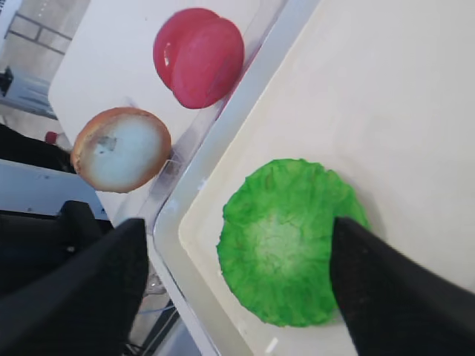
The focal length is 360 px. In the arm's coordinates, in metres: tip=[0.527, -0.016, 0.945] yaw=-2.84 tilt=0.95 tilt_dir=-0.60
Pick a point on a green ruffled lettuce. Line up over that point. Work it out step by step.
Green ruffled lettuce: at (274, 246)
Where the gripper would land: (394, 263)
Gap right in the image ~ -0.079 m
Gap up in the image ~ 0.014 m
Image right, in the arm's axes = (cos(yaw), sin(yaw)) = (cos(-2.84), sin(-2.84)) = (-0.955, -0.297)
Image up, in the arm's axes = (-sin(yaw), cos(yaw)) = (0.297, -0.955)
Move = gap right * image right + gap up * image up = -0.079 * (-0.955, -0.297) + 0.014 * (0.297, -0.955) = (0.080, 0.010) m
Goal = tip + move = (0.527, -0.016) + (0.080, 0.010) = (0.607, -0.006) m
Length of the move = sqrt(0.080**2 + 0.010**2) = 0.081 m
Lined up to begin with (within 0.02 m)? 0.081 >= 0.02, so no
